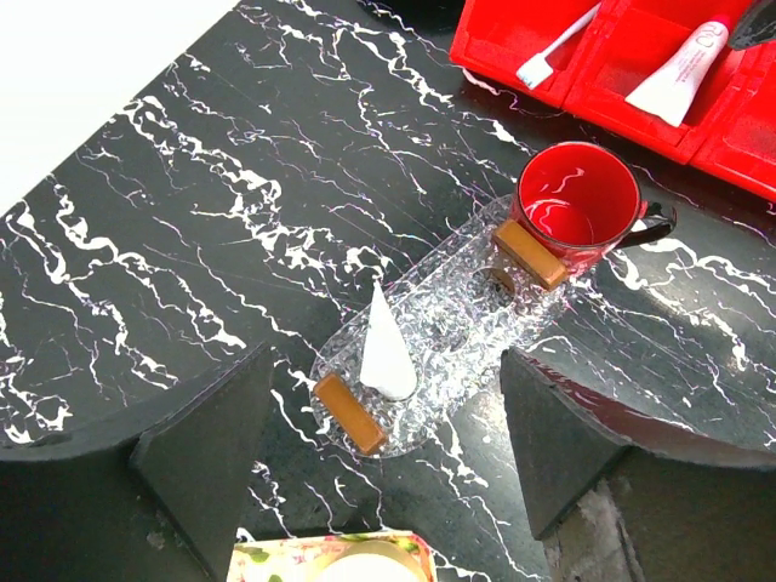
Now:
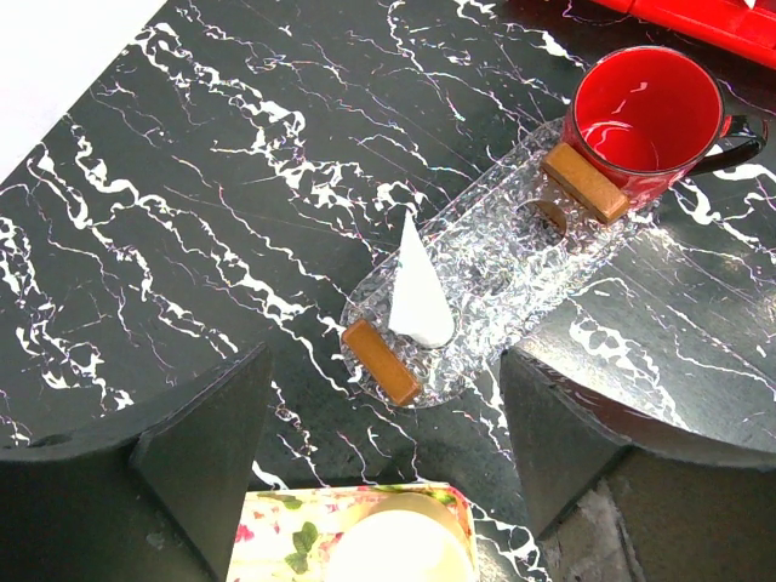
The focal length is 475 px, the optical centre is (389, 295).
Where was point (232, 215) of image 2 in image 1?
[209, 273]
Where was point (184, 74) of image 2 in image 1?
[169, 143]
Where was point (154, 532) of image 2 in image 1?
on the gripper
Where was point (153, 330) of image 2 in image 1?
[125, 383]
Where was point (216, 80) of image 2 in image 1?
[198, 149]
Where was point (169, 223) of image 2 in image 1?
[146, 280]
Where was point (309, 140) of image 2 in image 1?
[285, 206]
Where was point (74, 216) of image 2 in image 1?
[51, 271]
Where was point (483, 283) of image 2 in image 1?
[443, 340]
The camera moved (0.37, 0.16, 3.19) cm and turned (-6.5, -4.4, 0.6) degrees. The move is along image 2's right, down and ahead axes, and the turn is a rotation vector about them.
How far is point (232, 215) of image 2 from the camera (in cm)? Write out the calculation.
In image 1: (209, 273)
Lens distortion: small
Corrected for the turn = (209, 273) rotated by (6.5, 4.4, -0.6) degrees = (247, 221)
Shift in x = 247 - 232 = 15 px
Pixels from centre = 247 - 389 = -142 px
Depth = (focal length * move right - pixels from centre * move ahead) / shift = (475 * 0.37 - (-142) * 3.19) / 15 = (175.75 - (-452.98)) / 15 = 628.73 / 15 = 41.9 cm
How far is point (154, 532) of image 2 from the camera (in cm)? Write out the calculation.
In image 1: it moves with the camera, so can't triangulate
Estimated depth ≈ 7.6 cm
